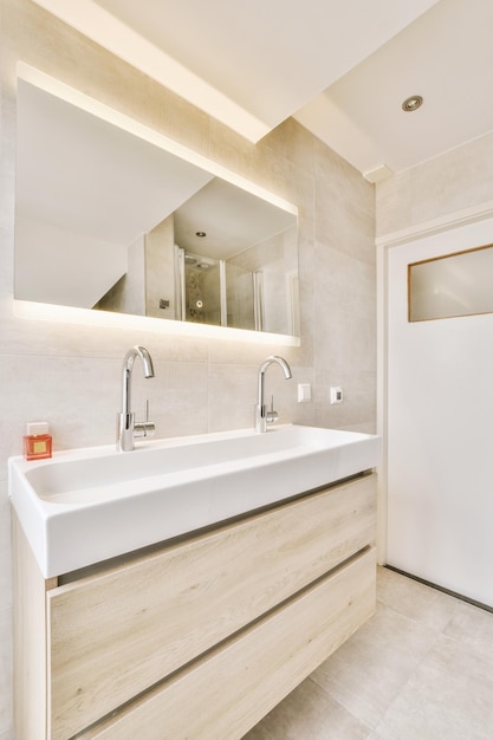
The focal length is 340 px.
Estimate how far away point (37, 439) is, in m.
0.860
